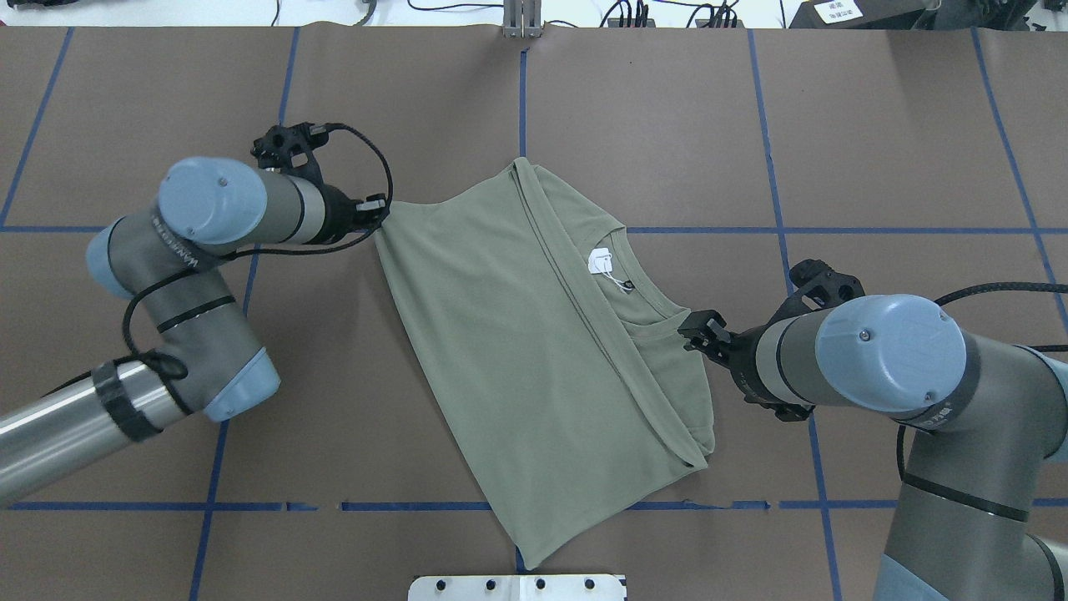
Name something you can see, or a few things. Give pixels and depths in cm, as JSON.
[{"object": "aluminium frame post", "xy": [521, 18], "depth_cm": 99.1}, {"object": "black labelled box", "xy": [828, 14], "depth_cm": 109.8}]
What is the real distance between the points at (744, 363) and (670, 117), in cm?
57.5
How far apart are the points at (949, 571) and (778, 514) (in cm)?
38.1
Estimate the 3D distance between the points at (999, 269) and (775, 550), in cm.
56.1
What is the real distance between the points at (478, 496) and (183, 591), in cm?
37.3
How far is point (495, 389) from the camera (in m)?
0.795
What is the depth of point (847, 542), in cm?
74.5
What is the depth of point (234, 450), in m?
0.780
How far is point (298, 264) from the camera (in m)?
0.872
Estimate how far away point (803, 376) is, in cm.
44.2
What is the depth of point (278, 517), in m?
0.749
